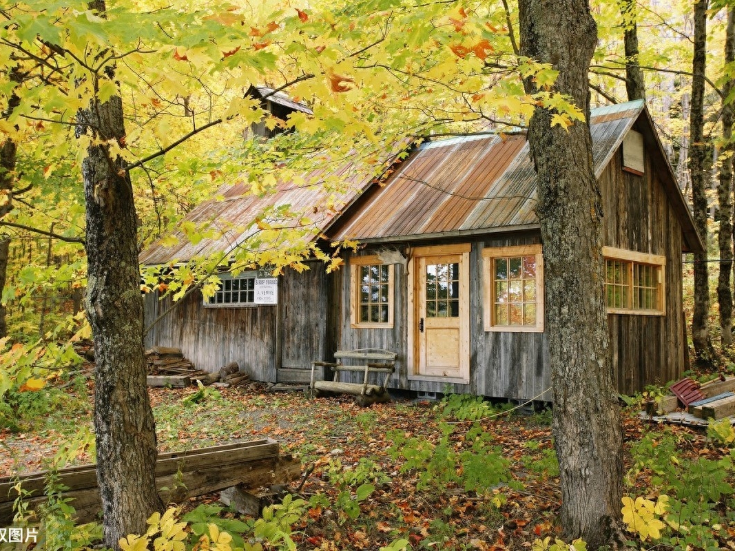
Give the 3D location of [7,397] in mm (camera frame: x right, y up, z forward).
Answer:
(-6146, -2091, 9922)

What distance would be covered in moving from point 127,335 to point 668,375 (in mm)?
10668

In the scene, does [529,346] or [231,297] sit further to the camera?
[231,297]

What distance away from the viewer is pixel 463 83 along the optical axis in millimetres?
3393

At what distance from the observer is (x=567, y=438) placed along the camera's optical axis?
4249 mm

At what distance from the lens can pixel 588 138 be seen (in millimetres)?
4380

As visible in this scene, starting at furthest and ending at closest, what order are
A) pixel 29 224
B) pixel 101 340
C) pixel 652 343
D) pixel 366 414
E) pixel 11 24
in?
pixel 652 343
pixel 366 414
pixel 29 224
pixel 101 340
pixel 11 24

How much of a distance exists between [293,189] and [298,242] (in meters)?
9.09

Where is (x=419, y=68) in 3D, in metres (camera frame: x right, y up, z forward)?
(0.35, 1.40, 3.84)

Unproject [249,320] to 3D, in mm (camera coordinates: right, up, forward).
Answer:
(-2781, -1061, 13496)

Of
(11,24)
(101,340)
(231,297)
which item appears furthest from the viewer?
(231,297)

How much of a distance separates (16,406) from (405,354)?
6.80 meters

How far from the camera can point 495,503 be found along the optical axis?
16.4 ft

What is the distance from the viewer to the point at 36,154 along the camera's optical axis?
3550 mm

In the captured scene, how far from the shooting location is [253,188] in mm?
4657

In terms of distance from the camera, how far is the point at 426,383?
34.6 ft

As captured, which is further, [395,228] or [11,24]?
[395,228]

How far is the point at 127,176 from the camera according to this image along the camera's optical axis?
3.41 metres

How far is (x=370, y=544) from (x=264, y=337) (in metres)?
8.96

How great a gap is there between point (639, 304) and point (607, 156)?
3.10 meters

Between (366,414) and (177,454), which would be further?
(366,414)

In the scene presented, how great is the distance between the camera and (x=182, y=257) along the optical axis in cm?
1364

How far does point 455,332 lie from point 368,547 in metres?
6.28
